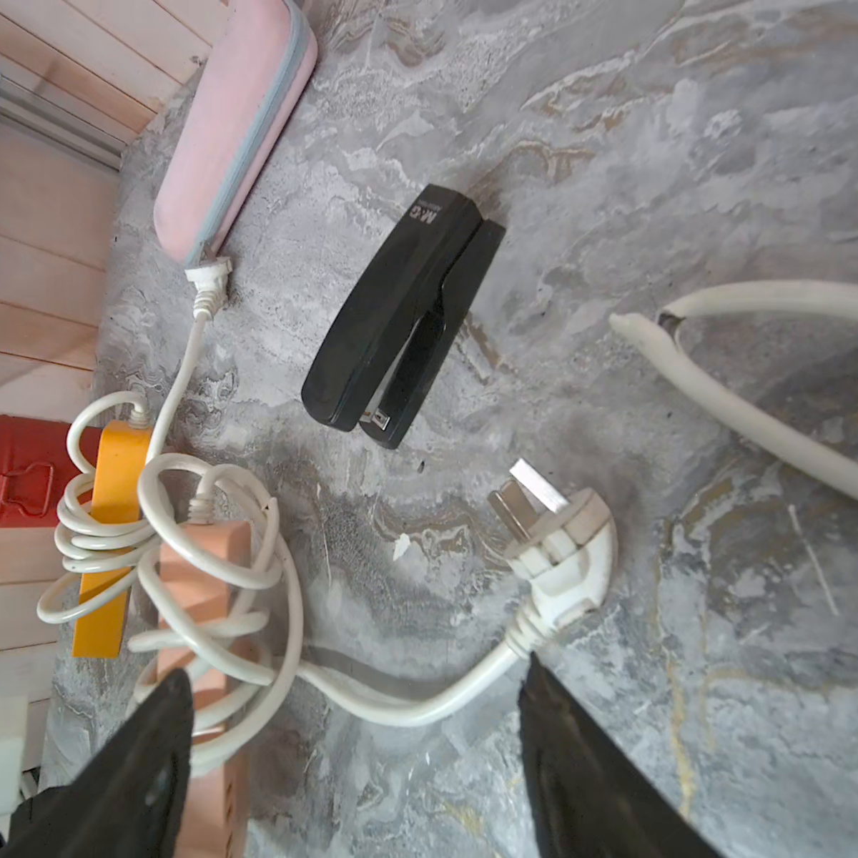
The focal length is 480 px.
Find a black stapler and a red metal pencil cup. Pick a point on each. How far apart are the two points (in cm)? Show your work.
Black stapler: at (404, 311), depth ~ 18.7 cm
Red metal pencil cup: at (27, 469), depth ~ 38.9 cm
Gap across the image ~ 29.6 cm
Depth gap = 38.9 - 18.7 = 20.2 cm
Distance = sqrt(gap across the image**2 + depth gap**2) = sqrt(29.6**2 + 20.2**2) = 35.8 cm
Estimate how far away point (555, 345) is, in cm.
17.9
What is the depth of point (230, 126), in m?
0.32
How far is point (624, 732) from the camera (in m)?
0.15
